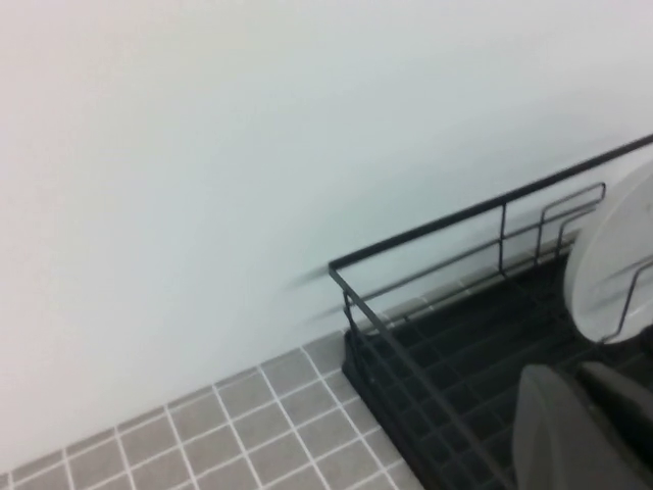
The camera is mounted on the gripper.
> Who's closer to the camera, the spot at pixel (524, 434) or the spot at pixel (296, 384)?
spot at pixel (524, 434)
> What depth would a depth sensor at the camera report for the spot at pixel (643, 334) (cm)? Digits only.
61.0
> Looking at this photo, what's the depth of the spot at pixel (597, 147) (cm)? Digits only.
67.8
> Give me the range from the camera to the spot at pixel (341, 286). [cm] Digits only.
56.7
